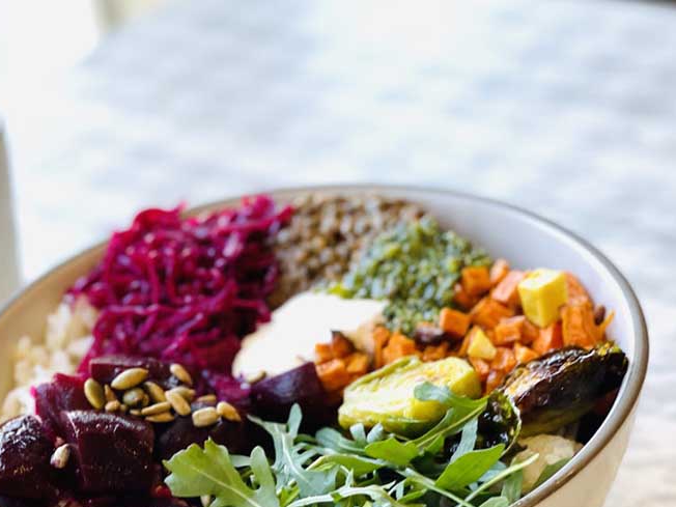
Please tell me how long the charred vegetable piece at (400, 396) is. Answer in a sentence.

The estimated length of the charred vegetable piece at (400, 396) is 3.9 centimetres.

